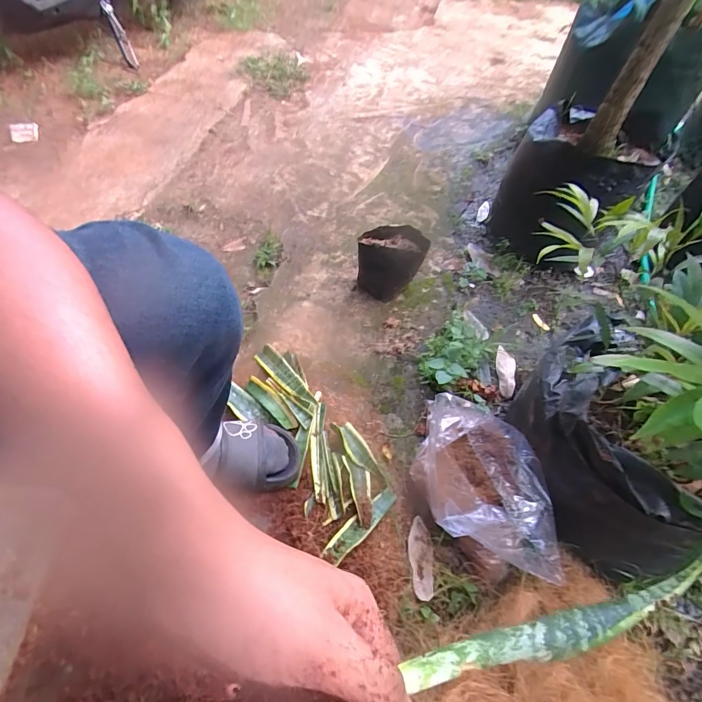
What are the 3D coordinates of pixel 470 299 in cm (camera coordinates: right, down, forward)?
(30.2, -13.1, 102.1)

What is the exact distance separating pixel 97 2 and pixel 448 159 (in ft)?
4.122

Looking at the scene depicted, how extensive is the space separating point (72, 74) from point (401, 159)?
1100mm

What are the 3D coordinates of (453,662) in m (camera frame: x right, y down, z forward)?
(0.047, 0.144, 0.186)

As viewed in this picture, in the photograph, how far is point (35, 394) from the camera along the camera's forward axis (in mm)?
189

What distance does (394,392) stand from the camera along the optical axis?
32.45 inches

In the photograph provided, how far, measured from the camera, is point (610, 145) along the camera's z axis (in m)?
0.951

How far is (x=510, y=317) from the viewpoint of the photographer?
3.253 feet

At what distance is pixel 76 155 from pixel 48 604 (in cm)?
113.8

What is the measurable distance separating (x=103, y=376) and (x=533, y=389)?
0.641 meters

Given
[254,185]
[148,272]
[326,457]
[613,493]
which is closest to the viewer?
[148,272]

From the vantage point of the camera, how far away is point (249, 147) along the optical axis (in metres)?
1.262

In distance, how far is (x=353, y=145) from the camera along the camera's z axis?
1346 millimetres

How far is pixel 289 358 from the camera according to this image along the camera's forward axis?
0.849 m

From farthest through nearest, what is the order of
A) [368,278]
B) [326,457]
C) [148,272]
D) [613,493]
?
[368,278], [326,457], [613,493], [148,272]

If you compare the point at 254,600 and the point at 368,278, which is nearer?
the point at 254,600

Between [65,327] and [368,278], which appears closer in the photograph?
[65,327]

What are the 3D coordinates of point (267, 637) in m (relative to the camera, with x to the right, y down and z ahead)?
(-0.032, 0.111, 0.156)

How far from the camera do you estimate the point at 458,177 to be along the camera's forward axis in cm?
134.2

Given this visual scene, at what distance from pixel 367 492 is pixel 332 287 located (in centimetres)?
49.5

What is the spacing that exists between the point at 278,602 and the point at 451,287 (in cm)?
94.4

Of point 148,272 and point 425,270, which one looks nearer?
point 148,272

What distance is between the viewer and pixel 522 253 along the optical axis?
106.8cm
